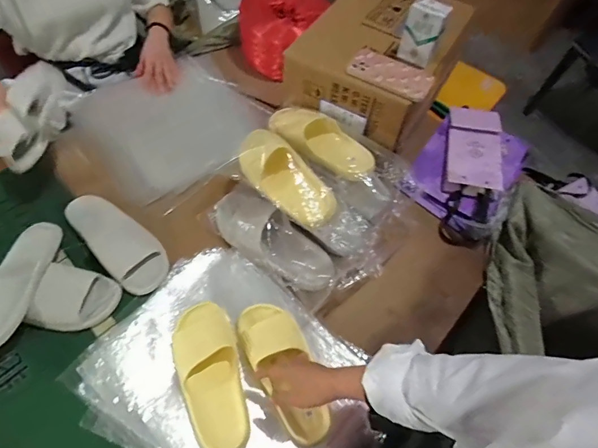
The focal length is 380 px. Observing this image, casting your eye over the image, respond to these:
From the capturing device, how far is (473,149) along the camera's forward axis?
872 mm

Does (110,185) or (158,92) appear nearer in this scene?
(110,185)

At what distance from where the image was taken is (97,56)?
1046mm

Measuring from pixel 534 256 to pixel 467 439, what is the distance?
49.7 centimetres

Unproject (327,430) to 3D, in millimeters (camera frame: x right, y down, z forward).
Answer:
(45, 328, 604)

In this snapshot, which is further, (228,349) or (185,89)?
(185,89)

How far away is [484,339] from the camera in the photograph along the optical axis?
769mm

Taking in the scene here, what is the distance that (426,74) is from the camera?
0.730 metres

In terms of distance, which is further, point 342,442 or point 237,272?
point 237,272

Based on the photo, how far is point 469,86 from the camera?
1.130 metres

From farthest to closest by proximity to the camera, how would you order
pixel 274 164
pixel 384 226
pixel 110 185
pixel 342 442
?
1. pixel 110 185
2. pixel 384 226
3. pixel 274 164
4. pixel 342 442

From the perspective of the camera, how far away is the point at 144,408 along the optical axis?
2.000 ft

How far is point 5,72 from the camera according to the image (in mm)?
1003

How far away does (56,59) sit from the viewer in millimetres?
1016

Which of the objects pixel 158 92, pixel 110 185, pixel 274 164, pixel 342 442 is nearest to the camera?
pixel 342 442

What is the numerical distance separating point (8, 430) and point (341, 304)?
1.955ft

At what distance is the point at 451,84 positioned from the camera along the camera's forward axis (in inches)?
46.41

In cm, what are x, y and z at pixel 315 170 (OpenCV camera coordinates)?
(3.3, -10.7, 75.6)

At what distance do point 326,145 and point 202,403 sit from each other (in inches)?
20.10

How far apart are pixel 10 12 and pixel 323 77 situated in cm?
77.5

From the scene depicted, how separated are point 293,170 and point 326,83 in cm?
21.0

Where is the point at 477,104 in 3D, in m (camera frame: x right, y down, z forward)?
(0.543, -0.365, 1.159)

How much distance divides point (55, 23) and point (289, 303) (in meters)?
0.908
